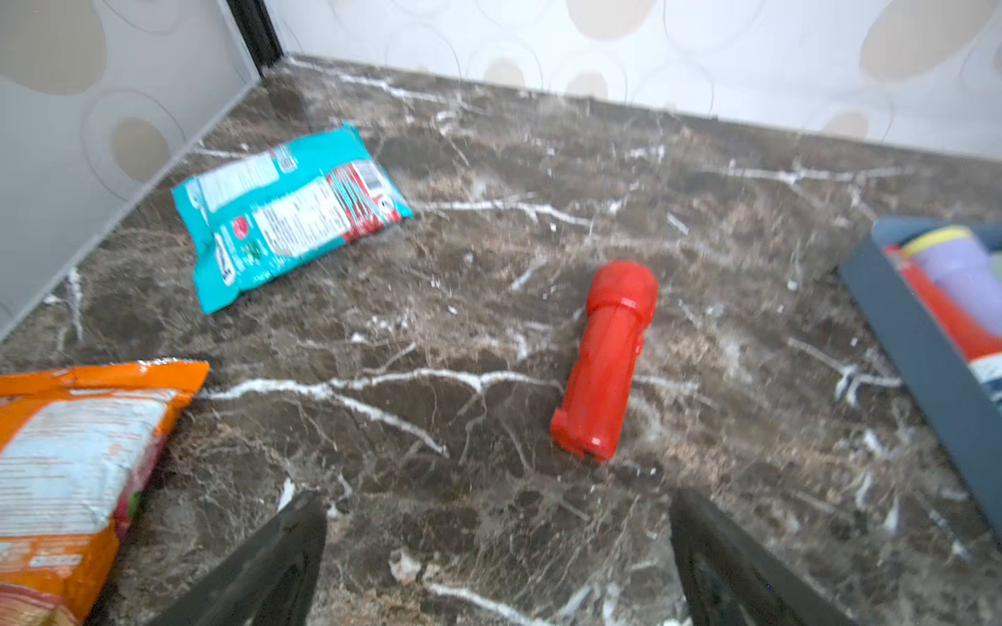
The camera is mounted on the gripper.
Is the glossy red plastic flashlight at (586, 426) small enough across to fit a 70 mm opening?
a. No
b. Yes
b. Yes
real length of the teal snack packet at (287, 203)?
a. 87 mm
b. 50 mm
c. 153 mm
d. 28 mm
c. 153 mm
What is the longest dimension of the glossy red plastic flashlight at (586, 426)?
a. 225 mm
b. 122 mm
b. 122 mm
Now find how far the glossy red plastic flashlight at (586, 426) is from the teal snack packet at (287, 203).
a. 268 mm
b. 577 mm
a. 268 mm
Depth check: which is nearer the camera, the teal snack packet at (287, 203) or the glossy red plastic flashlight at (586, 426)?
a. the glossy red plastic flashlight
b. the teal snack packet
a. the glossy red plastic flashlight
